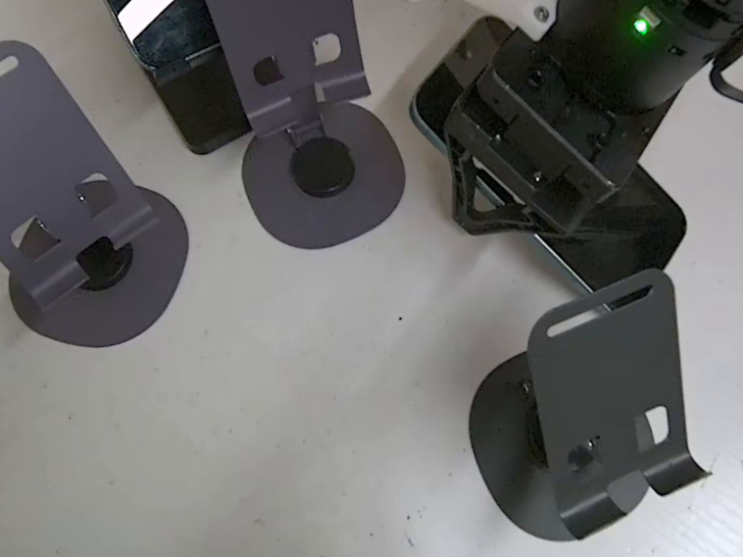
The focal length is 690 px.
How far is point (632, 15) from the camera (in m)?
0.214
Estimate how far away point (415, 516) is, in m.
0.300
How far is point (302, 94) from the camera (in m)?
0.316
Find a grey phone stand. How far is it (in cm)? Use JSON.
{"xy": [325, 162], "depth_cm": 35.9}
